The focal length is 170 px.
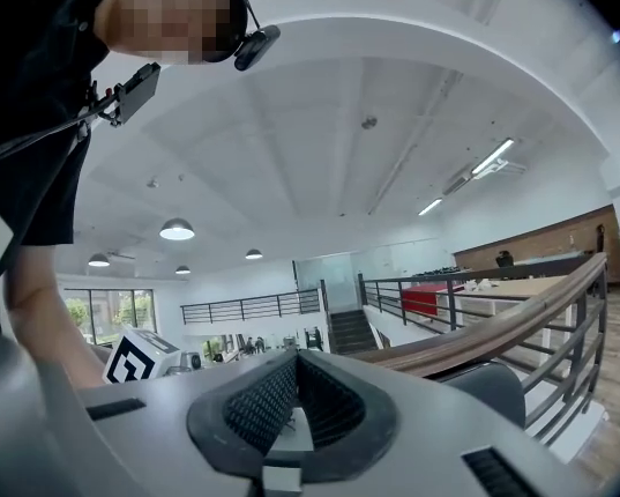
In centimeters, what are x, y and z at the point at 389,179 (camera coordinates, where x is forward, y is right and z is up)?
(414.8, 201.9, 175.5)

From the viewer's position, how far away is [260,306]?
6220mm

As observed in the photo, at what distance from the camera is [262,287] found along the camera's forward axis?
20.858 feet

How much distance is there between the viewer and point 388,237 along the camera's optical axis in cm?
633.7

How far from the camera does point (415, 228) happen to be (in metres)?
6.301

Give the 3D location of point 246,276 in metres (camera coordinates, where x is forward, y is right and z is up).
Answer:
(6.405, -2.462, -1.082)

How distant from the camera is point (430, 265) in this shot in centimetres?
605.7

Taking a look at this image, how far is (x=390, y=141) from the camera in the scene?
3.047 m

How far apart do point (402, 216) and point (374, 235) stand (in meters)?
1.378

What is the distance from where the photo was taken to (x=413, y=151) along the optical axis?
10.285 feet

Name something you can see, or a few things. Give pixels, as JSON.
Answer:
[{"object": "chair", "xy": [493, 391]}]

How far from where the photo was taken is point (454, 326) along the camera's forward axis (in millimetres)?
1617
